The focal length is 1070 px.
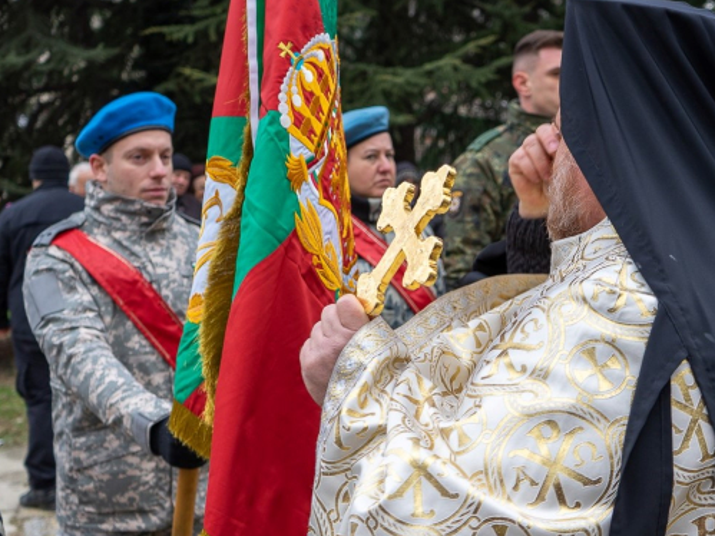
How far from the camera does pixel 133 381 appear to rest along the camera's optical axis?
3.23 m

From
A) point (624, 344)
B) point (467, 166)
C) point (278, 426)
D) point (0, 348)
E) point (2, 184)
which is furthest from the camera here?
point (0, 348)

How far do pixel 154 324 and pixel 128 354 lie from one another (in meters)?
0.13

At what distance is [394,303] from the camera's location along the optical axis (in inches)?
149

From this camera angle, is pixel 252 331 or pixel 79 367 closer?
pixel 252 331

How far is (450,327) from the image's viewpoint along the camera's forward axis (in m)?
1.81

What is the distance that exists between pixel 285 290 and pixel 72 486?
140 centimetres

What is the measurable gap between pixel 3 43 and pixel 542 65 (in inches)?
312

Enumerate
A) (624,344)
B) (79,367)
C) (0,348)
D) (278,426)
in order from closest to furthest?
(624,344), (278,426), (79,367), (0,348)

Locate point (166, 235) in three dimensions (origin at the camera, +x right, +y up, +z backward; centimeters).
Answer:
(-65, 11, -374)

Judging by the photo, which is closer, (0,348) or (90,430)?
(90,430)

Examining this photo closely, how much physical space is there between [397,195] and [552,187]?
0.96 ft

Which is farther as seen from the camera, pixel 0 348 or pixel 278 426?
pixel 0 348

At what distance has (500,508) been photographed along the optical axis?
139 centimetres

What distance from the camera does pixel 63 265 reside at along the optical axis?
3.48m

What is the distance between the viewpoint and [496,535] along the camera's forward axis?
138 cm

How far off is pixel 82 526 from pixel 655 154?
2.53 meters

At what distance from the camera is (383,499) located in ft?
4.70

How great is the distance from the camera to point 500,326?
1753 millimetres

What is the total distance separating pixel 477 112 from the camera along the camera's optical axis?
36.8 feet

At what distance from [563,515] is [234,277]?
1.41m

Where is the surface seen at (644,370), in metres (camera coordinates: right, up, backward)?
(0.38, -0.14, -1.42)

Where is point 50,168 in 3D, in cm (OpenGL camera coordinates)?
(-201, 66, -724)
